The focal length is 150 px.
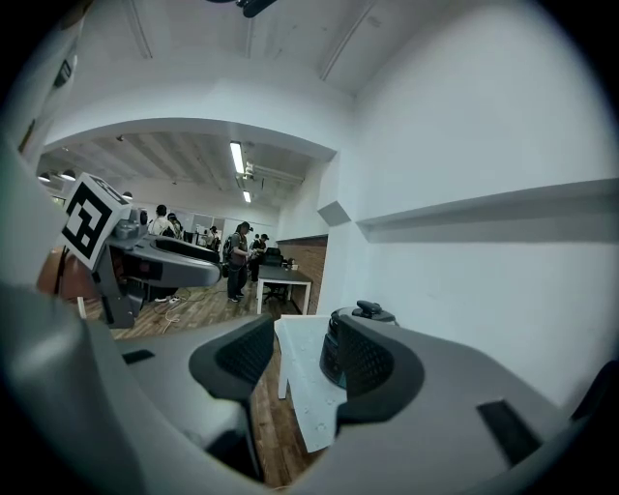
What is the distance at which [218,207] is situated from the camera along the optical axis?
4468mm

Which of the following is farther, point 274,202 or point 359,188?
point 274,202

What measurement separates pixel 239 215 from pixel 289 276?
355.2cm

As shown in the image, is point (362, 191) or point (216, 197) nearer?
point (362, 191)

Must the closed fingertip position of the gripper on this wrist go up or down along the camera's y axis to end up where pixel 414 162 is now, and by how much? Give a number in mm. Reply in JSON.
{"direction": "up", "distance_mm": 497}

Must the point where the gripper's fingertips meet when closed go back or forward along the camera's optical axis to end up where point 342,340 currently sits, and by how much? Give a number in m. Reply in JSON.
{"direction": "back", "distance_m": 0.021}

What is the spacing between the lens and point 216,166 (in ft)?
11.410

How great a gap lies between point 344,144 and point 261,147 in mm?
2042

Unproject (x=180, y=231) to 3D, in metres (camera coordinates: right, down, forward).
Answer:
(-2.767, -0.280, 2.576)

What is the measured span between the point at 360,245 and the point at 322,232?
0.703 metres

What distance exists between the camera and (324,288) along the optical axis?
4.576 feet

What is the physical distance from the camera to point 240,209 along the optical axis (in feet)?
15.432

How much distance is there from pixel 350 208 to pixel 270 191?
3906 millimetres

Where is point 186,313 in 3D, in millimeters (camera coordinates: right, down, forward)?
(-1781, 1013, 1653)

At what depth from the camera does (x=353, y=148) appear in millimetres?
1145

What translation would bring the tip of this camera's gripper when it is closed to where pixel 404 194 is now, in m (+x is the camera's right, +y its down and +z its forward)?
(0.536, -0.326, 0.590)

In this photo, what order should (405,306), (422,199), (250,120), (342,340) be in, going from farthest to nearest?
1. (250,120)
2. (405,306)
3. (422,199)
4. (342,340)

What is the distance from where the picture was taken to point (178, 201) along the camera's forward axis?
13.202 feet

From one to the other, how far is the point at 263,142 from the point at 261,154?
182.6 centimetres

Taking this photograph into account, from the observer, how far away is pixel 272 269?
8.915 ft

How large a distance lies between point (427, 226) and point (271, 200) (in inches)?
193.97

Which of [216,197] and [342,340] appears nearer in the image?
[342,340]

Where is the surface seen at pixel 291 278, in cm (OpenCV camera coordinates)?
(-24.7, 51.2, 213.3)

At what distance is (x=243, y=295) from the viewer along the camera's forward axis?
2919mm

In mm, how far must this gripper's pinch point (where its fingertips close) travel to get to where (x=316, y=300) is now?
1975

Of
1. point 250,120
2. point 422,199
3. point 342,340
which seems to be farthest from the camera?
point 250,120

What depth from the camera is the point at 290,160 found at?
111.51 inches
